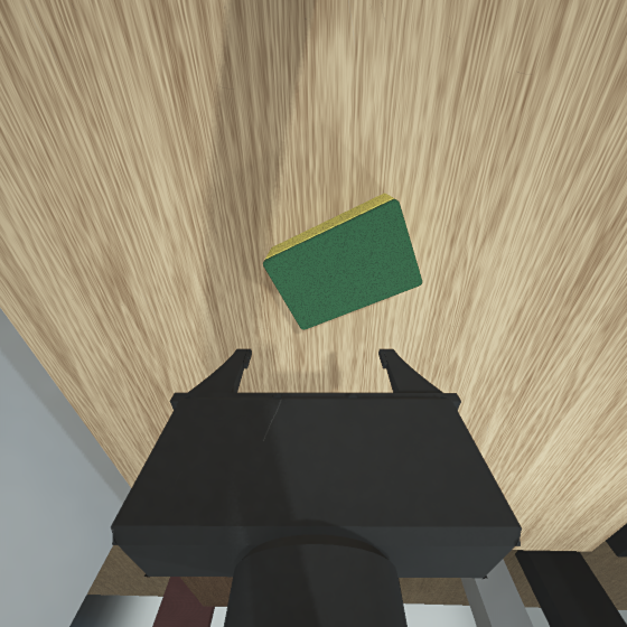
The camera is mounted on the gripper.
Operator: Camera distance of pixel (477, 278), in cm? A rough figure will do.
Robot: That's 26 cm.
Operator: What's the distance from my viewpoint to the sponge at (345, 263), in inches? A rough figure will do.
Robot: It's about 8 in away.
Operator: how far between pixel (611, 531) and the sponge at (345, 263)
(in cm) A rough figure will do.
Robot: Close to 79 cm.
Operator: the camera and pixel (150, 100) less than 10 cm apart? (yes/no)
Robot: No.
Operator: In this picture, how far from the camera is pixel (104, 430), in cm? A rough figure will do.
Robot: I'd estimate 40 cm.
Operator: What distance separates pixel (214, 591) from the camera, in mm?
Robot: Approximately 1401 mm.
